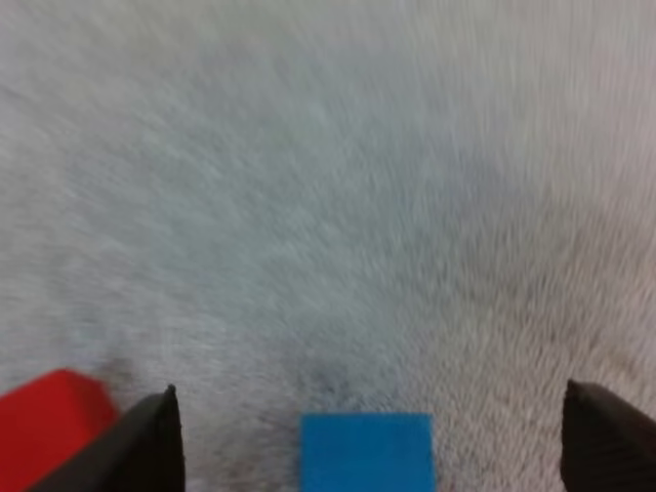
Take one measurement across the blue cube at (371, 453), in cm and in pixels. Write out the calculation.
Actual size ~ 3.8 cm
Edges: (301, 453), (432, 453)
Apparent size = 432 - 301 = 131 px
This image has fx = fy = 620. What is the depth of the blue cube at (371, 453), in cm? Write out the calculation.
Depth = focal length * actual size / apparent size = 620 * 3.8 / 131 = 18.0 cm
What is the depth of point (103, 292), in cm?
23.2
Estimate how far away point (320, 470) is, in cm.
17.8
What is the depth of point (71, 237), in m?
0.24
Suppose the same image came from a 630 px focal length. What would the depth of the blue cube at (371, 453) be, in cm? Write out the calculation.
Depth = focal length * actual size / apparent size = 630 * 3.8 / 131 = 18.3 cm
